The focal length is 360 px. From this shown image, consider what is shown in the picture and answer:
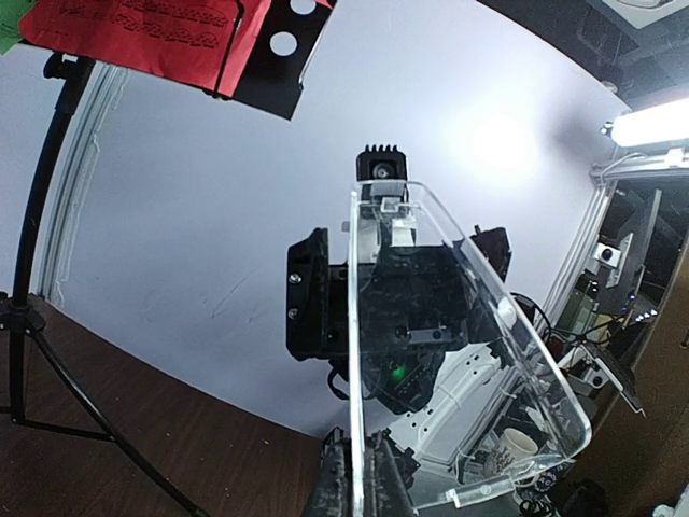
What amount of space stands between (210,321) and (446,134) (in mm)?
569

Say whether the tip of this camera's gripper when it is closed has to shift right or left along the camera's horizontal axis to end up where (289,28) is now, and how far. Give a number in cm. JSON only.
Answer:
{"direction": "left", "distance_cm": 5.4}

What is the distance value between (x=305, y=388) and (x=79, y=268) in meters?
0.556

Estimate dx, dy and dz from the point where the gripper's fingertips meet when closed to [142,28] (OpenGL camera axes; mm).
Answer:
(-159, 231, -103)

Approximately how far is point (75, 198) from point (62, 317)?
0.811 feet

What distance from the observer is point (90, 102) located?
545mm

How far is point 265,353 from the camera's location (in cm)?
67.5

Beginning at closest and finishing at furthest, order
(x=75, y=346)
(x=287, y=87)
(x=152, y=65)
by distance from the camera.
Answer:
(x=152, y=65) → (x=287, y=87) → (x=75, y=346)

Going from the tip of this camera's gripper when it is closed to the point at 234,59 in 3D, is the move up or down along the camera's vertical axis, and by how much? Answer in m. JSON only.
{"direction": "up", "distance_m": 0.210}

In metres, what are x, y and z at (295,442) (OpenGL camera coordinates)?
(-0.109, -0.317, -0.608)

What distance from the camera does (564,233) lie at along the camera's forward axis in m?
0.659

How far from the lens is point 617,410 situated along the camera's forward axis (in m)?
1.836

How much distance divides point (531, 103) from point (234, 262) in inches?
25.80

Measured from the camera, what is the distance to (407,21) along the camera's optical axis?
1.886ft

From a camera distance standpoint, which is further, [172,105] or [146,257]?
[146,257]

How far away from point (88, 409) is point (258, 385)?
40.4 cm

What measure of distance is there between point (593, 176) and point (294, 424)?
81.8 cm

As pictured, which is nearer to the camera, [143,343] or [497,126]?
[497,126]

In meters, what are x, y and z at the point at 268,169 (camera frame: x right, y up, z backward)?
(-0.154, 0.178, -0.619)

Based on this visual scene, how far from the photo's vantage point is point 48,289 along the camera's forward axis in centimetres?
61.2

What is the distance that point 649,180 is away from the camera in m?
0.487

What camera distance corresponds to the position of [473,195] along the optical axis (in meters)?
0.639

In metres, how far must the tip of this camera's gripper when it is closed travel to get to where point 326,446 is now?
0.618

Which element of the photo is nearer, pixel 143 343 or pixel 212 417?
pixel 212 417

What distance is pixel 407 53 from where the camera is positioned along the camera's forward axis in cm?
58.8

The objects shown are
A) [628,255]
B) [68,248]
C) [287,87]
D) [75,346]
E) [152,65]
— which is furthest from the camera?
[68,248]

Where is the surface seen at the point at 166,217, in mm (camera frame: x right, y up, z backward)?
(-360, 99, -623)
